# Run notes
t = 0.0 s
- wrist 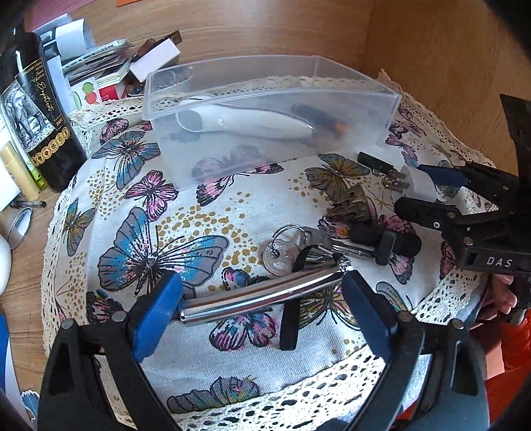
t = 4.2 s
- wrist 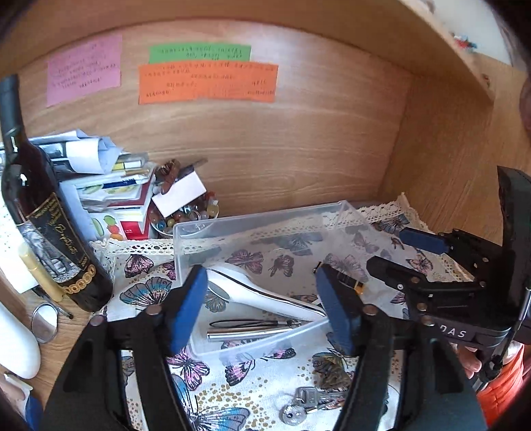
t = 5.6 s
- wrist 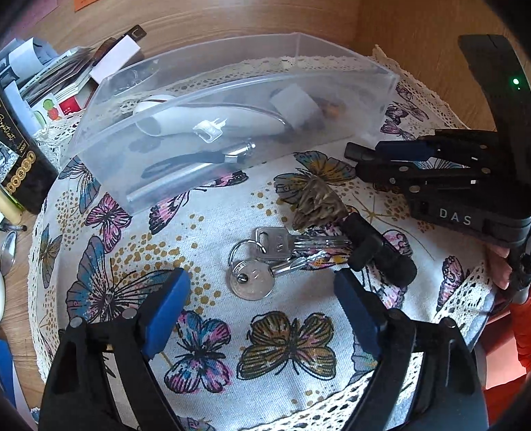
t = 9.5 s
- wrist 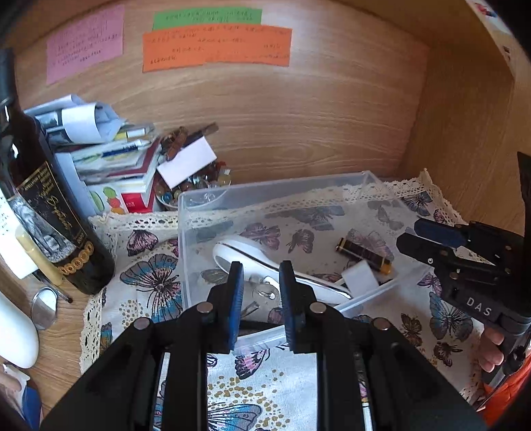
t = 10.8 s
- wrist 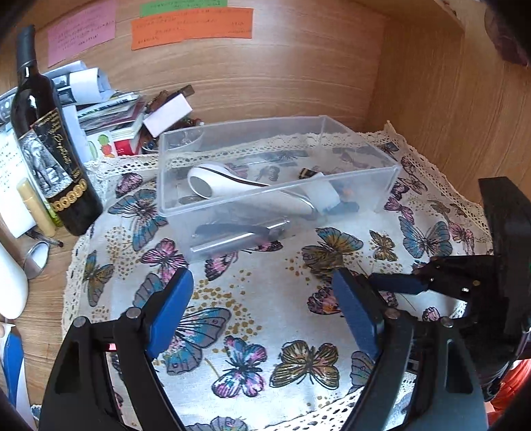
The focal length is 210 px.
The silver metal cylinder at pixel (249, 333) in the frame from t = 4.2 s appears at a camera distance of 0.209 m.
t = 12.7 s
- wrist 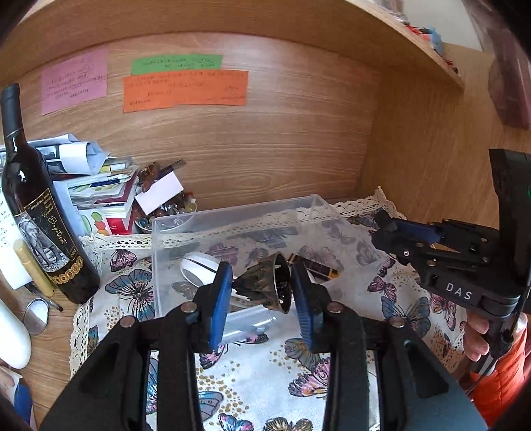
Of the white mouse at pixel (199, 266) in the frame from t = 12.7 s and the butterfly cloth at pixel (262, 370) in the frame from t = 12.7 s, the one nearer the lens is the butterfly cloth.
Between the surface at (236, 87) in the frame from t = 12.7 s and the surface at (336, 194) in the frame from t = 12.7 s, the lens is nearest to the surface at (236, 87) in the frame from t = 12.7 s.
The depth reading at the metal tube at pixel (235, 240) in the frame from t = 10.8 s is 0.191 m.
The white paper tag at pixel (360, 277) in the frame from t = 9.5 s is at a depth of 0.186 m.
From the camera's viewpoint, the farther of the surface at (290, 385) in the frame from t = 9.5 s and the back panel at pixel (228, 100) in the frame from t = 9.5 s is the back panel at pixel (228, 100) in the frame from t = 9.5 s.
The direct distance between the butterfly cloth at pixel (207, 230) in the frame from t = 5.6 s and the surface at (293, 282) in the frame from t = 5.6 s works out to 0.062 m.
